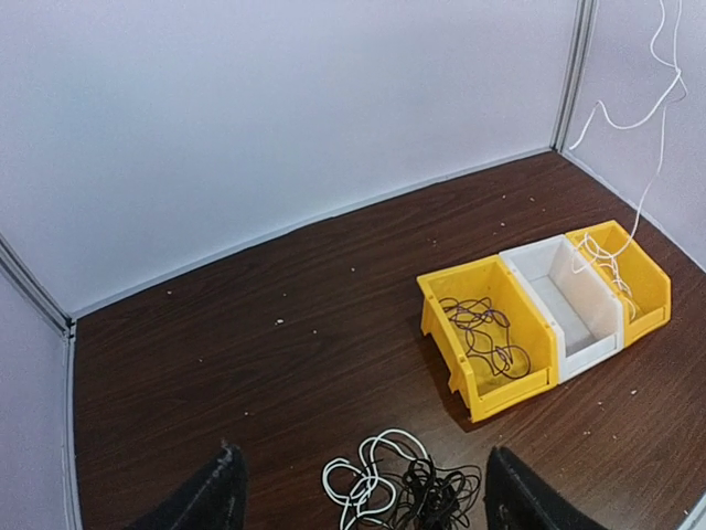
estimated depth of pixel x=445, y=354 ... 45 centimetres.
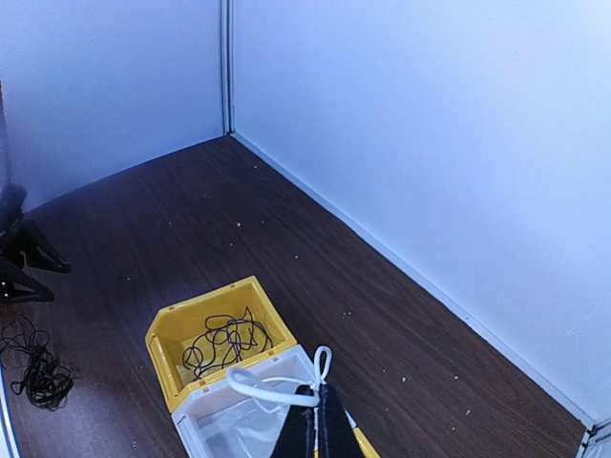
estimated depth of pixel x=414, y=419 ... 37 centimetres.
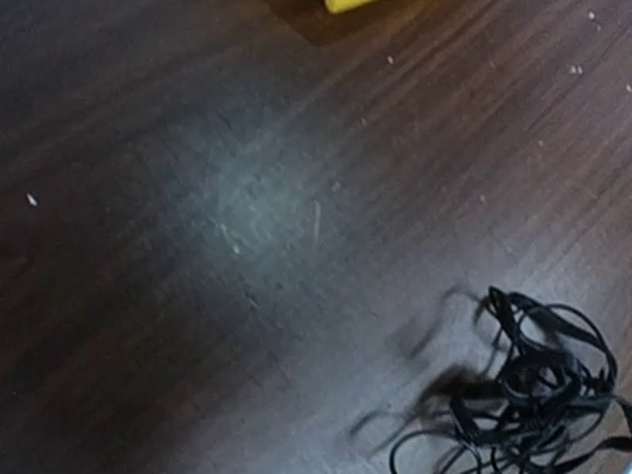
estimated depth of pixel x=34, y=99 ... 21 centimetres.
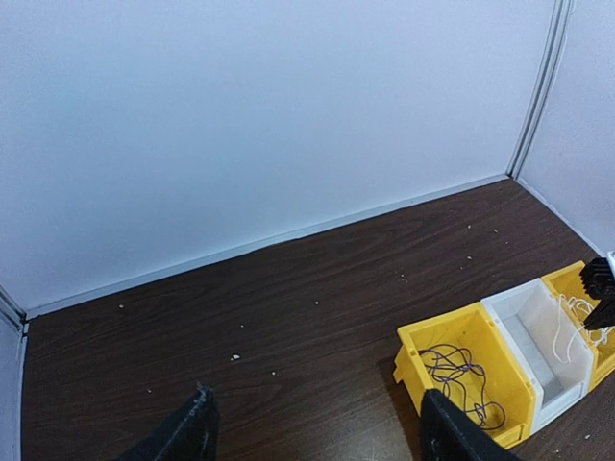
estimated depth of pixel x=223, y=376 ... 37 centimetres.
